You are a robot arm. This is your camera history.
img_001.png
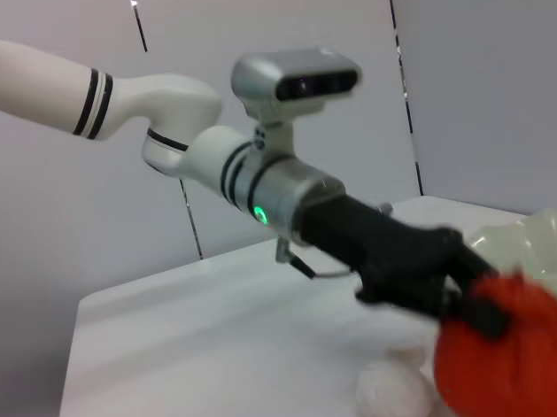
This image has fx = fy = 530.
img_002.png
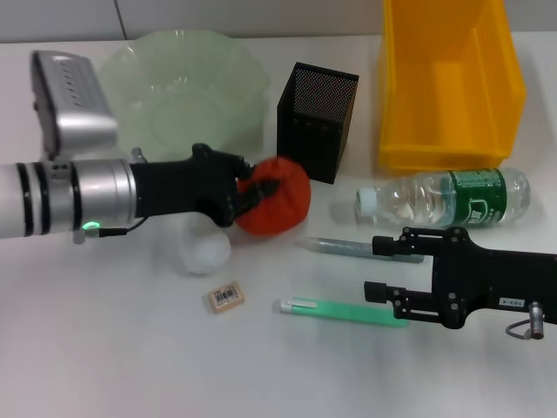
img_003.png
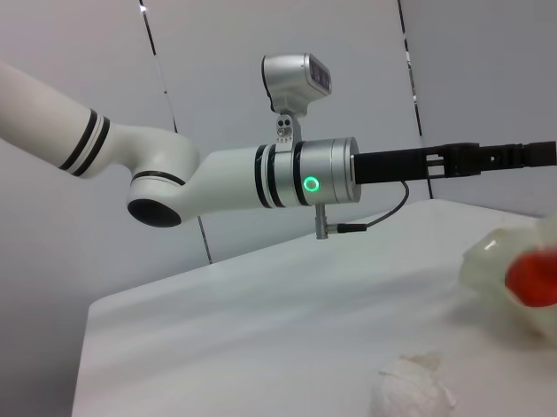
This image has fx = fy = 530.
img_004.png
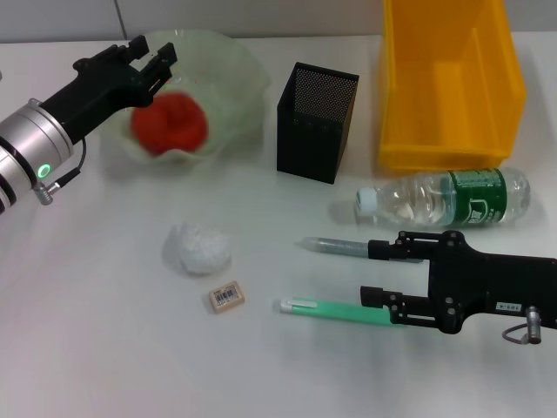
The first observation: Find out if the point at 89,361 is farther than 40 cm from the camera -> yes
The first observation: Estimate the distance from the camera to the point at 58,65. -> 46.3 cm
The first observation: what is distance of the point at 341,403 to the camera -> 39.7 cm
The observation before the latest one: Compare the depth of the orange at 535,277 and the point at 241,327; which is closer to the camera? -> the orange at 535,277
